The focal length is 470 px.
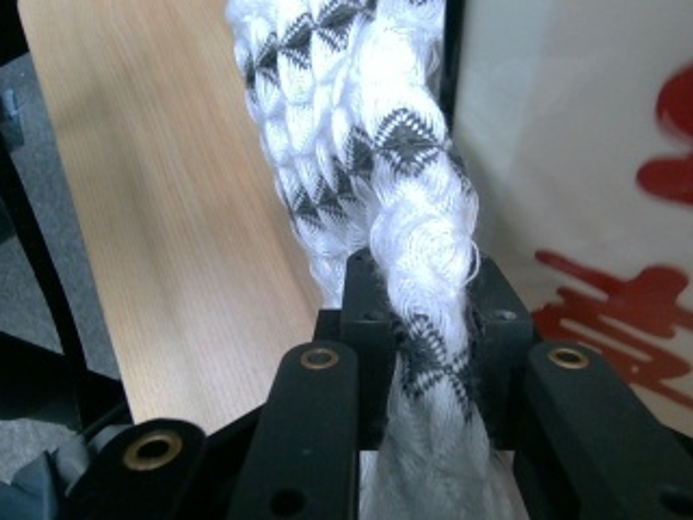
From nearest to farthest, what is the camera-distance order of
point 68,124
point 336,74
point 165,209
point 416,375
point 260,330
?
1. point 416,375
2. point 336,74
3. point 260,330
4. point 165,209
5. point 68,124

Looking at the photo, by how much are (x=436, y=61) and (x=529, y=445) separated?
72mm

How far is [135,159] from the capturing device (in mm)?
217

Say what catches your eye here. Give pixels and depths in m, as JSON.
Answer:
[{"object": "cloth", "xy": [397, 163], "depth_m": 0.086}]

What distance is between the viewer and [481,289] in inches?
3.40

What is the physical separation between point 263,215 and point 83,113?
0.116m

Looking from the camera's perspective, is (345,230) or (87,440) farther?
(87,440)

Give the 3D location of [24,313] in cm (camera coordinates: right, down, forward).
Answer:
(-69.3, 11.5, 105.3)

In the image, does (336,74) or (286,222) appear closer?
(336,74)

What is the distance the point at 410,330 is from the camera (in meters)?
0.080

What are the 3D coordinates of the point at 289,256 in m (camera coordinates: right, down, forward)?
(-0.022, -0.001, 0.183)

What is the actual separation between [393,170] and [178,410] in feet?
0.442

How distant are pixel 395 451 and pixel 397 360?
0.052 ft

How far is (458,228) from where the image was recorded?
8.2 cm

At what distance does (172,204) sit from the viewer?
8.04 inches

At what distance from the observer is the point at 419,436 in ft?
0.256

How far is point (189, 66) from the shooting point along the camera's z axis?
225 millimetres

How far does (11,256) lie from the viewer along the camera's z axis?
110.7 cm
